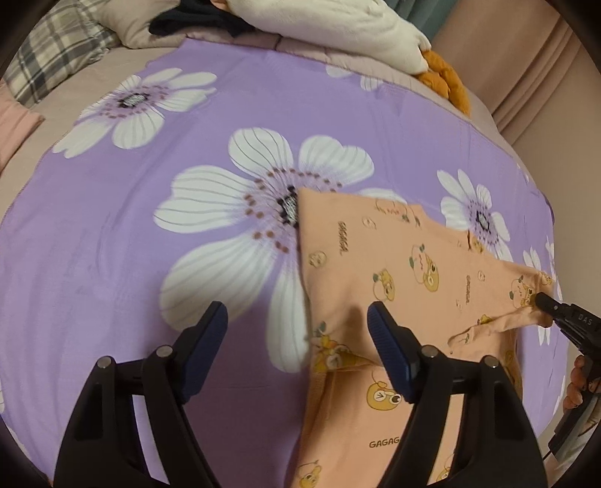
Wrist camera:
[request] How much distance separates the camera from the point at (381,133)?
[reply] It's about 31.8 cm away.
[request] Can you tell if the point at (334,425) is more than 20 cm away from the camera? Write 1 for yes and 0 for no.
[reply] 0
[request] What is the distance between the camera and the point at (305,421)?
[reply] 11.6 cm or so.
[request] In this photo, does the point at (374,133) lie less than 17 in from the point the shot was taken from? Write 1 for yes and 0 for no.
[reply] 1
